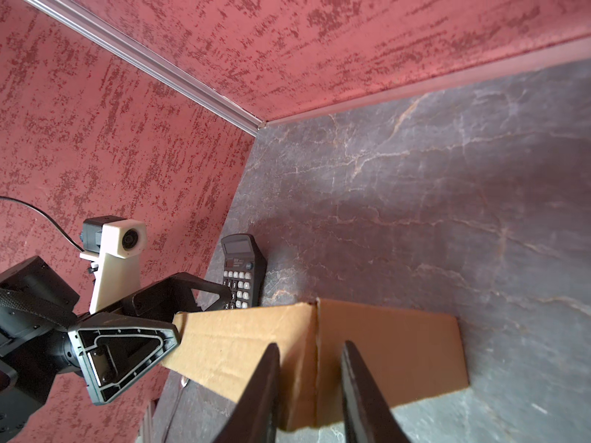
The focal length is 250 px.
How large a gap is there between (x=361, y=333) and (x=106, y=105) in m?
0.64

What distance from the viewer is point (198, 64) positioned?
1.592 ft

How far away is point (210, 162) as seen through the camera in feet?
2.11

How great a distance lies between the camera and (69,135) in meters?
0.50

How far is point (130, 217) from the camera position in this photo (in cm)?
57.6

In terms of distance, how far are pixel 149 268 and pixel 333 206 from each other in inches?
20.01

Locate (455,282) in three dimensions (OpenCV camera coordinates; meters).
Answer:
(0.123, 0.043, 0.187)

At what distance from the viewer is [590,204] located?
140 millimetres

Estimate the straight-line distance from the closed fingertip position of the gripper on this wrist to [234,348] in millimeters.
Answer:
59

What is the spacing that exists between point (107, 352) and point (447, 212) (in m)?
0.31

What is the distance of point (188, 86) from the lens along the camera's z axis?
565 millimetres

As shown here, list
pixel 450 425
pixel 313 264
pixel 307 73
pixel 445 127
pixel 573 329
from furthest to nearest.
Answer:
pixel 307 73 → pixel 313 264 → pixel 445 127 → pixel 450 425 → pixel 573 329

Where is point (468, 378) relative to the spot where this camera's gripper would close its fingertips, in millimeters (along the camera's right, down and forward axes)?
(114, 51, 70)

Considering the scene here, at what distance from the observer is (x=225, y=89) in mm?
558

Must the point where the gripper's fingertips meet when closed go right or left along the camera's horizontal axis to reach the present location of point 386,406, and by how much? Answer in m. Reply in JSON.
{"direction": "right", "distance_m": 0.021}

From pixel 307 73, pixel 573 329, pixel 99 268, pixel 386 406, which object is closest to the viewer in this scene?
pixel 386 406

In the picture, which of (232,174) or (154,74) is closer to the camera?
(154,74)

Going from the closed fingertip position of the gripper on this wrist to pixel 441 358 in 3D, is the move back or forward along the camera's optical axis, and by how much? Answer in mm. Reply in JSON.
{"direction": "forward", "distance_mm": 58}

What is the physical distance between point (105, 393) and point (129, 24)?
530 mm

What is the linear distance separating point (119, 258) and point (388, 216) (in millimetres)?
276

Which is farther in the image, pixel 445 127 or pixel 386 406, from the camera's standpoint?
pixel 445 127

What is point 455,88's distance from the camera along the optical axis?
0.23 m

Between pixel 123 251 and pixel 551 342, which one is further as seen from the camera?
pixel 123 251

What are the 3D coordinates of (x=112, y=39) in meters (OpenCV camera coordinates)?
(-0.352, -0.328, 0.487)

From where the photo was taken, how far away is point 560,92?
16.5cm

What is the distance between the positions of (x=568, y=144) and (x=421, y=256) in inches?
4.68

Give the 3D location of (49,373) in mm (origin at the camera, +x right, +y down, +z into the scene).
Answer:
(-264, 153, 284)
